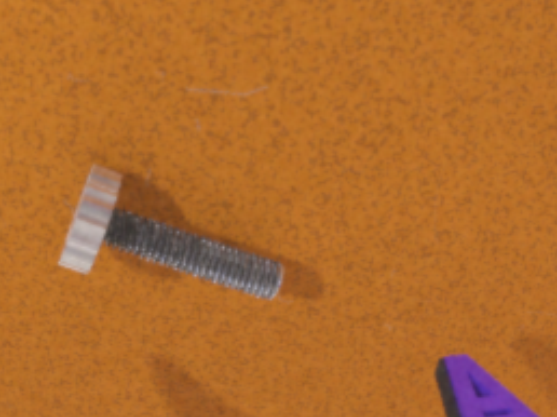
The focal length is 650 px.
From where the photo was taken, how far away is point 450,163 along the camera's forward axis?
152 mm

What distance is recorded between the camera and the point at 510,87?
0.140 m

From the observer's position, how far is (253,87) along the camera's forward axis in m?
0.136

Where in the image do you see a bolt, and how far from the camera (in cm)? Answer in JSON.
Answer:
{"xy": [160, 243], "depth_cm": 14.2}

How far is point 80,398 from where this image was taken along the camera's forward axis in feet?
0.653

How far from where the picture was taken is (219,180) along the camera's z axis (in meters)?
0.150

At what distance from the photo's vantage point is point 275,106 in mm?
139
